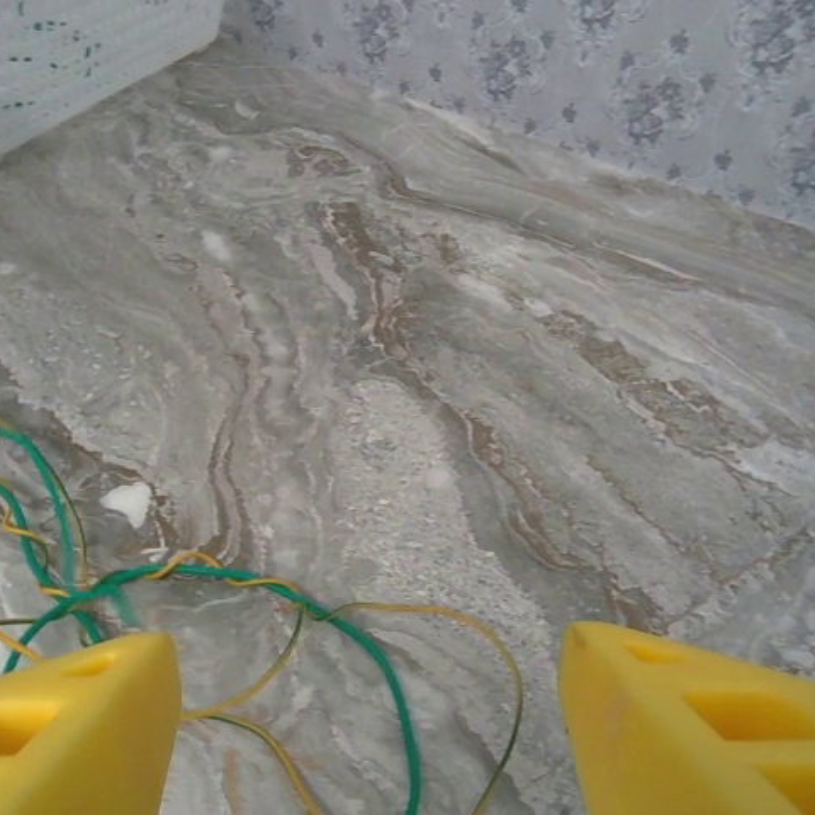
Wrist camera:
the white basket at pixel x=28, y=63 approach depth from the jaw tips: 38.2 cm
the white basket in-plane fingertip correction: Left by 20.2 cm; up by 9.1 cm
